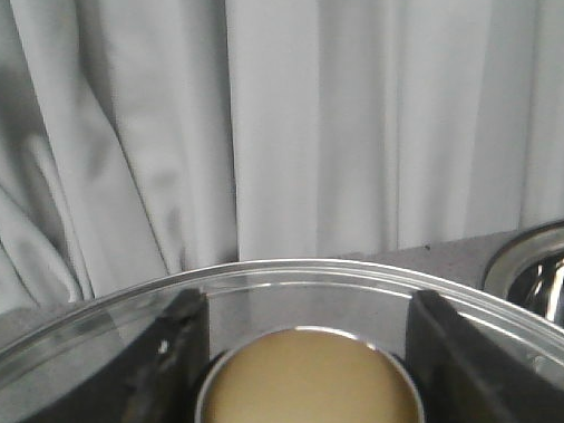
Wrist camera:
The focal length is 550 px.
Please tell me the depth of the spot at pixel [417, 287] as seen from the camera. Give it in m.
0.23 m
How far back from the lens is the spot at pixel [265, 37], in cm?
49 cm
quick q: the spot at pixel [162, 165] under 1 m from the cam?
yes
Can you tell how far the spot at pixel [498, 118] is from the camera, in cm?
56 cm
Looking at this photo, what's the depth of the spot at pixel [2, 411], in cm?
17 cm
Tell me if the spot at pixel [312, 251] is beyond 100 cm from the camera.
no
